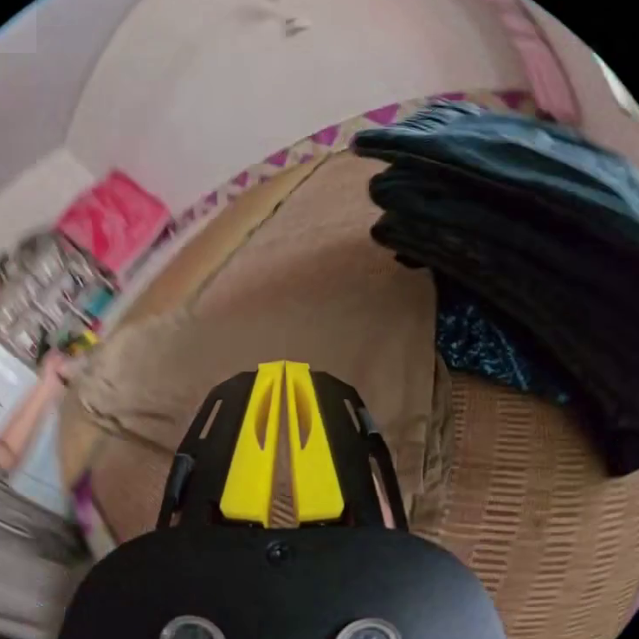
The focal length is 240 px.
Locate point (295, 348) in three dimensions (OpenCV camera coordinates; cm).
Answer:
(-4.5, 5.4, 46.0)

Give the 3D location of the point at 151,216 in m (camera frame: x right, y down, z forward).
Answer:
(-2.120, -1.460, 2.639)

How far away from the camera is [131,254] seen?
248.7 cm

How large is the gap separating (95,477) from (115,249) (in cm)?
301.4

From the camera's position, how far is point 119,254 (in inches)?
93.82

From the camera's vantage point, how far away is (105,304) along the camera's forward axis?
2506mm

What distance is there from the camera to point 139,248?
2.566 meters

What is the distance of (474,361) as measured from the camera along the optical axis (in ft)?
1.089

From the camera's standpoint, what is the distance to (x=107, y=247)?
228.6 centimetres

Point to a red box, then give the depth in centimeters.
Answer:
(117, 216), 235.3 centimeters

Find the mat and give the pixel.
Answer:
(555, 539)

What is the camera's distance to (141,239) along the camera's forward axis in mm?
2577

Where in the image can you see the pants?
[411,435]

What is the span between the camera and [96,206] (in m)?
2.157
